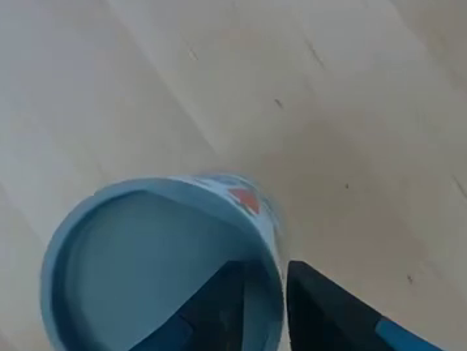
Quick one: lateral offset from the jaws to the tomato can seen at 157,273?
left by 29 mm
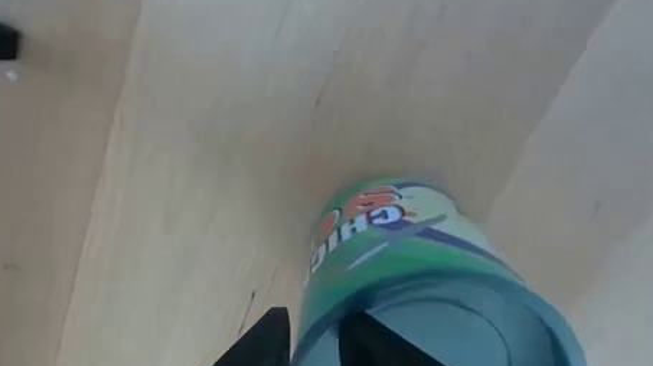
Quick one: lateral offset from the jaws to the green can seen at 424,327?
right by 28 mm
